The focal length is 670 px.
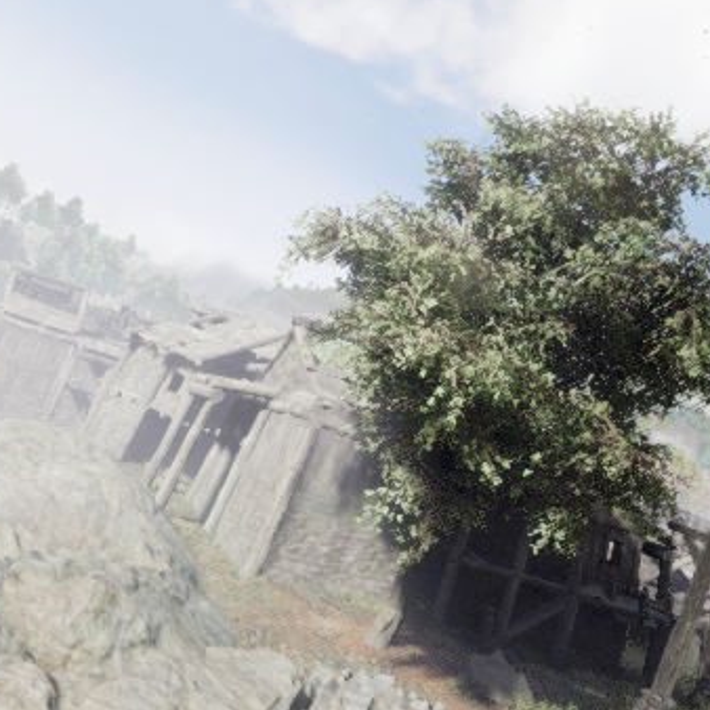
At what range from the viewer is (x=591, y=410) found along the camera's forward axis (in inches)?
424

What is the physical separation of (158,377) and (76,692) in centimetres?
2551

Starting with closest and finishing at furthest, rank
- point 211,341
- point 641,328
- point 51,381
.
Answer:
point 641,328 < point 211,341 < point 51,381

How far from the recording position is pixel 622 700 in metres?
16.0

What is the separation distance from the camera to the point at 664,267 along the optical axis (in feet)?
35.5

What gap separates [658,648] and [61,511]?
2013 centimetres

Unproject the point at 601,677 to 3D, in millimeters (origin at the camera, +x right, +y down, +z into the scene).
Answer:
(8182, 10613, 21680)

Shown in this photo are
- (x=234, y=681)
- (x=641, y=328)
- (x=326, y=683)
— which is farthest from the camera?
(x=641, y=328)

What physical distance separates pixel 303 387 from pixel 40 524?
958 centimetres

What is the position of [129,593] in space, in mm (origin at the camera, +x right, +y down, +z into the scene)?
(-3577, 3834, 11202)

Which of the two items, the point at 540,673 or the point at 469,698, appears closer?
the point at 469,698

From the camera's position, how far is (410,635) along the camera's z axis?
18427 millimetres

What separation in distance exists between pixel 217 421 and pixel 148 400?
11.4ft

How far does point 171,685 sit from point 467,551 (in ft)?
43.5

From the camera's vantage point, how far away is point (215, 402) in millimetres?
24621

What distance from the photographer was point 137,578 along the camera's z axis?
12182mm

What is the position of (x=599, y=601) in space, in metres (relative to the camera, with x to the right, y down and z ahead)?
(8.08, 8.10, 21.57)

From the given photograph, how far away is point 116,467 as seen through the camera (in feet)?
72.6

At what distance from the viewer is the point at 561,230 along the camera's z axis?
13881 mm

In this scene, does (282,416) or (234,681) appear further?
(282,416)

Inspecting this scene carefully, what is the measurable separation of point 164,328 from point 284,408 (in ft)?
48.7

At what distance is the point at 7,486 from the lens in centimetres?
1630

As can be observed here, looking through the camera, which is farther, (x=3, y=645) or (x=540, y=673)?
(x=540, y=673)
